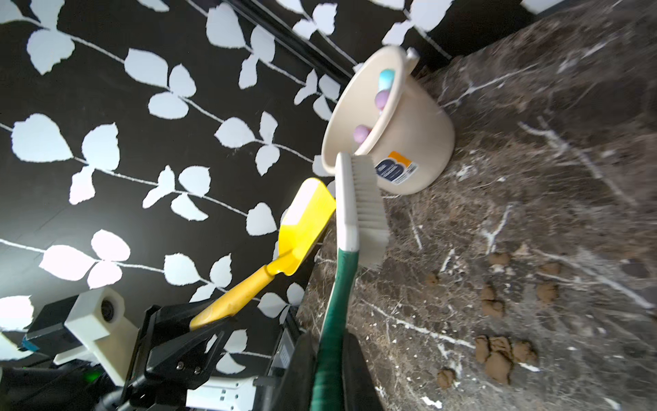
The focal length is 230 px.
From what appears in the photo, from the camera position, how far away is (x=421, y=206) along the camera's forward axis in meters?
0.445

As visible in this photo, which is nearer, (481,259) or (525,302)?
(525,302)

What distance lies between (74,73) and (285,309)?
0.776 metres

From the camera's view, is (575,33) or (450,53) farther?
(450,53)

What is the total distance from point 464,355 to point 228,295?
307 mm

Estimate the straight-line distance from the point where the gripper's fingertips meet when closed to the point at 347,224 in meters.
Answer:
0.055

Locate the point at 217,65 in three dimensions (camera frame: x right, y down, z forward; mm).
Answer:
(-291, -366, 618)

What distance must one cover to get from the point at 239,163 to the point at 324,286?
40.9cm

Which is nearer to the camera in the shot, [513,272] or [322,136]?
[513,272]

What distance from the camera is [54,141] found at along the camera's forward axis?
19.87 inches

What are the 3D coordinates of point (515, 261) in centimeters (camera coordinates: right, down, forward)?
(24.0, 5.9, 28.8)

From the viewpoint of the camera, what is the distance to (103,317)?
19.0 cm

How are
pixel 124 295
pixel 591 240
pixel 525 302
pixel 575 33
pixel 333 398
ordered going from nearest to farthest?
pixel 333 398 → pixel 591 240 → pixel 525 302 → pixel 575 33 → pixel 124 295

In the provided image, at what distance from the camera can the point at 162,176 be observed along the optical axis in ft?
1.953

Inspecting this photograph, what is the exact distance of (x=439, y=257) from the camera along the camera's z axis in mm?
379

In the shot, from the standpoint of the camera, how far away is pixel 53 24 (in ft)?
1.595

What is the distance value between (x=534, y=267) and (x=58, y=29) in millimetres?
944

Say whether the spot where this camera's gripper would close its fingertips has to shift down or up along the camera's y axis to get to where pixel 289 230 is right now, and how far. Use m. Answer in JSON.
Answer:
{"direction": "up", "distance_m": 0.032}

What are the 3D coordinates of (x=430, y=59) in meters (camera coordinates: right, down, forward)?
(0.257, -0.344, 0.561)

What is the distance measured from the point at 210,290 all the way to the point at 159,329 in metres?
0.473

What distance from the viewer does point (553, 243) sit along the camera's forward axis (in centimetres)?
26.3

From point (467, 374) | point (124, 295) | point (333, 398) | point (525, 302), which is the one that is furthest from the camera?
point (124, 295)

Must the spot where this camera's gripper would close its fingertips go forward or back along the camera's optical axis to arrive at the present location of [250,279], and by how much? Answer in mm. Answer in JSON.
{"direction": "forward", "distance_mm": 142}

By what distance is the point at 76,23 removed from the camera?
1.640ft

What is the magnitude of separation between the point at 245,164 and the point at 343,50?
16.23 inches

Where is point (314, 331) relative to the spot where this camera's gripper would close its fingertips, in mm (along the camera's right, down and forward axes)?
(-28, 247, 519)

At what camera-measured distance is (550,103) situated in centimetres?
31.2
